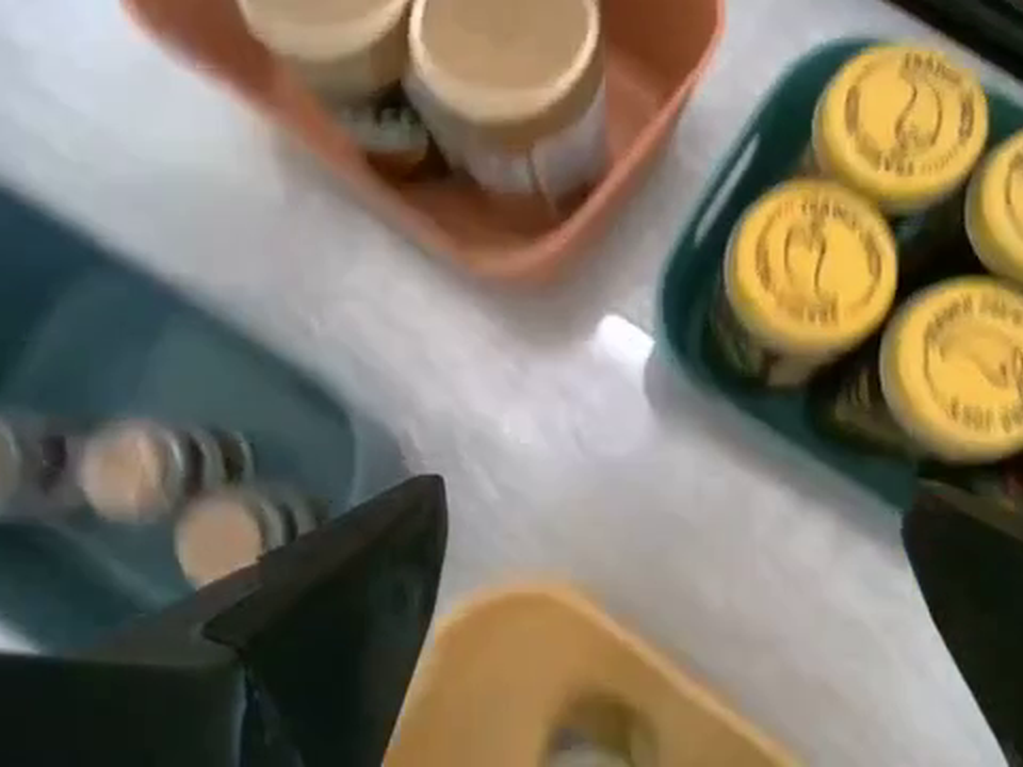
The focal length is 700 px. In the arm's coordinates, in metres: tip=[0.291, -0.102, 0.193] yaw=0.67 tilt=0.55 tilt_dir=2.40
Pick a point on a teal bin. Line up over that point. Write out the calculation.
Teal bin: at (62, 337)
Going straight down, the gripper lands at: (677, 508)
Offset right in the picture ≈ -0.274 m
Offset up in the picture ≈ 0.075 m
Picture right, in the arm's axes = (cos(yaw), sin(yaw)) = (cos(0.67), sin(0.67)) = (0.784, 0.621)
Picture up, in the arm's axes = (-sin(yaw), cos(yaw)) = (-0.621, 0.784)
Move = offset right × picture right + offset up × picture up = -0.274 × (0.784, 0.621) + 0.075 × (-0.621, 0.784) = (-0.261, -0.111) m
Target = tip + move = (0.291, -0.102) + (-0.261, -0.111) = (0.030, -0.213) m
Length of the move = √((-0.261)² + (-0.111)²) = 0.284 m
Lined up before moving (within 0.02 m)? 0.284 ≥ 0.02, so no
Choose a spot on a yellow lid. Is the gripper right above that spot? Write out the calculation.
Yellow lid: at (900, 120)
Going straight down, the gripper lands at: (677, 508)
Offset right in the picture ≈ 0.070 m
Offset up in the picture ≈ 0.116 m
Picture right, in the arm's axes = (cos(yaw), sin(yaw)) = (cos(0.67), sin(0.67)) = (0.784, 0.621)
Picture up, in the arm's axes = (-sin(yaw), cos(yaw)) = (-0.621, 0.784)
Move = offset right × picture right + offset up × picture up = 0.070 × (0.784, 0.621) + 0.116 × (-0.621, 0.784) = (-0.017, 0.134) m
Target = tip + move = (0.291, -0.102) + (-0.017, 0.134) = (0.274, 0.032) m
Length of the move = √((-0.017)² + 0.134²) = 0.135 m
Lined up (within 0.02 m)? 0.135 ≥ 0.02, so no
